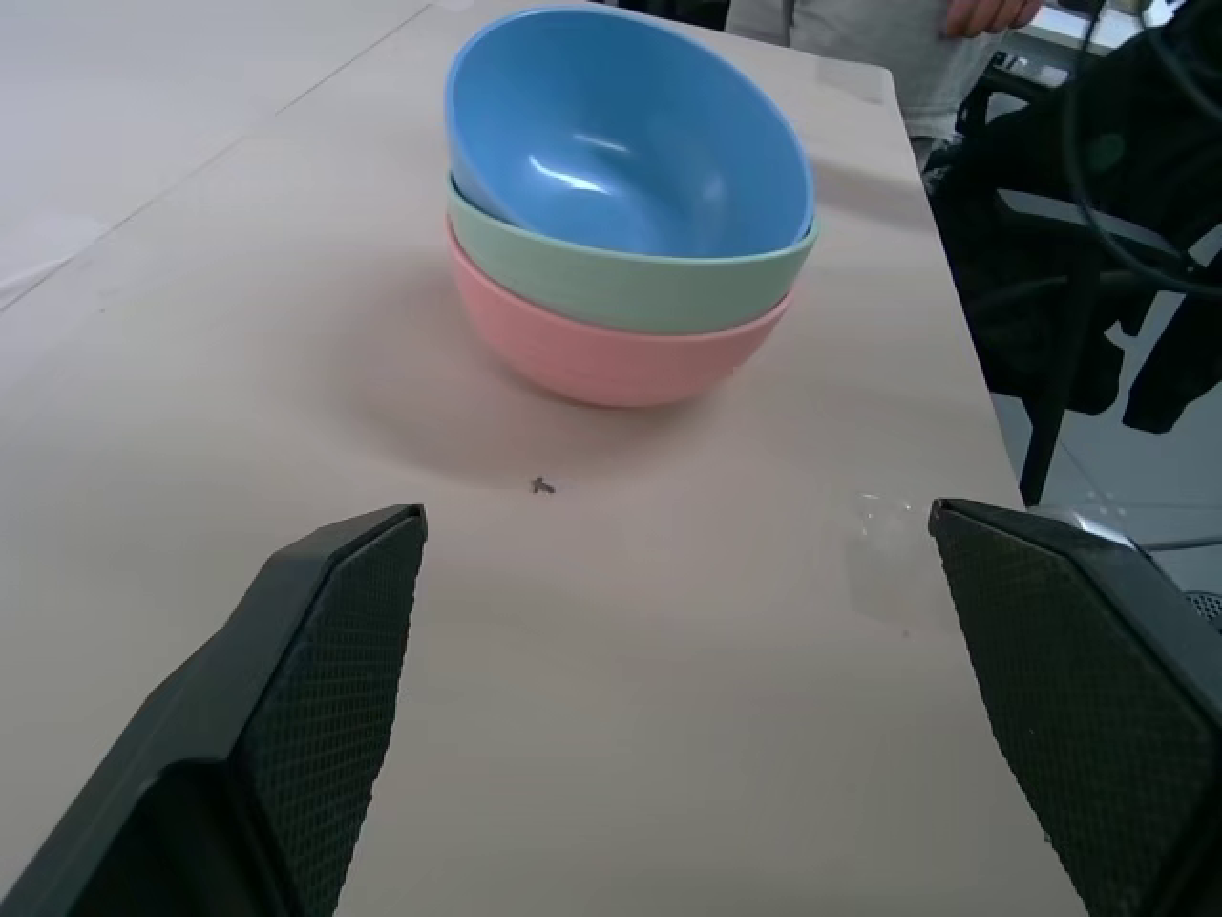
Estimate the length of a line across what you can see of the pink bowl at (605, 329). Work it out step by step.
True size ≈ 10.0 cm
Opposite edges: (462, 298), (746, 360)
Size in the image = √((746 - 462)² + (360 - 298)²) = 291 px
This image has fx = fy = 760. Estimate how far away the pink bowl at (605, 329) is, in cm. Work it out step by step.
Depth = focal length · true size / size in the image = 760 · 10.0 / 291 = 26.1 cm
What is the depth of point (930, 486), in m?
0.301
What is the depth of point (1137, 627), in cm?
6.5
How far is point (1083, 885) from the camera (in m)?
0.070
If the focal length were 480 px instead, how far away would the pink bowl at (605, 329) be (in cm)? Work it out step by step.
Depth = focal length · true size / size in the image = 480 · 10.0 / 291 = 16.5 cm
